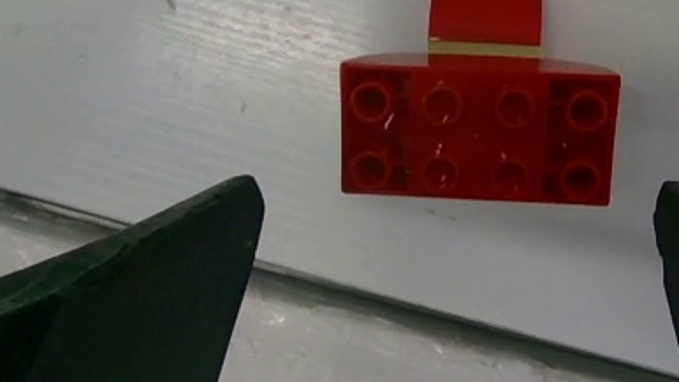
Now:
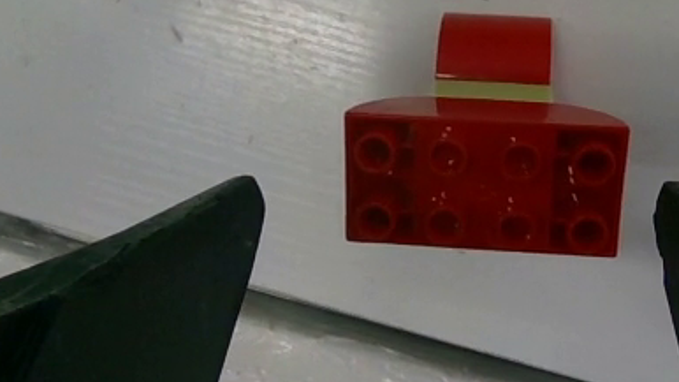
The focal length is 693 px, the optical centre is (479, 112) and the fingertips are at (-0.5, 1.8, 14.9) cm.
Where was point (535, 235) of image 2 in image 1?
[529, 183]
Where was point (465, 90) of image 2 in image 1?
[458, 49]
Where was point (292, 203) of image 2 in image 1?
[287, 172]
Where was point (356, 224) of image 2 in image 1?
[351, 174]
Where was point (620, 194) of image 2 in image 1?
[611, 141]
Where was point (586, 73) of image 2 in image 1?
[577, 42]
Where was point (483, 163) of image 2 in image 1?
[477, 111]
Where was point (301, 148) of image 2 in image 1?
[295, 117]
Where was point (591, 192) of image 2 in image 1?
[584, 139]
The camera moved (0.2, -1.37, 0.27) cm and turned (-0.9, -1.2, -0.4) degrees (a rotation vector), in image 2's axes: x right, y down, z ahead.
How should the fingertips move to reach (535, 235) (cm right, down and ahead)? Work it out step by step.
In image 1: (529, 183)
Lens distortion: small
Corrected for the turn = (529, 183) rotated by (0.9, 1.2, 0.4) degrees = (543, 173)
Shift in y = 173 - 235 = -62 px
Pixels from centre = 173 - 112 = 61 px
Depth = (focal length · move down - pixels from centre · move ahead) / shift = (693 · (-1.37) - 61 · 0.27) / (-62) = (-949.41 - 16.47) / (-62) = -965.88 / (-62) = 15.6 cm
Right of the camera = (x - centre x) · depth / focal length = (535 - 479) · 15.6 / 693 = 1.3 cm
Down from the camera = (y - centre y) · depth / focal length = (235 - 112) · 15.6 / 693 = 2.8 cm
From the fingertips = (right, down, depth) - fingertips = (1.3, 2.8, 15.6) - (-0.5, 1.8, 14.9) = (1.8, 1.0, 0.7) cm
Between the fingers? maybe
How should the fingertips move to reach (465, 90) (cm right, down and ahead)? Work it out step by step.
In image 1: (458, 49)
Lens distortion: small
Corrected for the turn = (458, 49) rotated by (0.9, 1.2, 0.4) degrees = (473, 38)
Shift in y = 38 - 90 = -52 px
Pixels from centre = 38 - 112 = -74 px
Depth = (focal length · move down - pixels from centre · move ahead) / shift = (693 · (-1.37) - (-74) · 0.27) / (-52) = (-949.41 - (-19.98)) / (-52) = -929.43 / (-52) = 17.9 cm
Right of the camera = (x - centre x) · depth / focal length = (465 - 479) · 17.9 / 693 = -0.4 cm
Down from the camera = (y - centre y) · depth / focal length = (90 - 112) · 17.9 / 693 = -0.6 cm
From the fingertips = (right, down, depth) - fingertips = (-0.4, -0.6, 17.9) - (-0.5, 1.8, 14.9) = (0.1, -2.4, 3.0) cm
Between the fingers? no
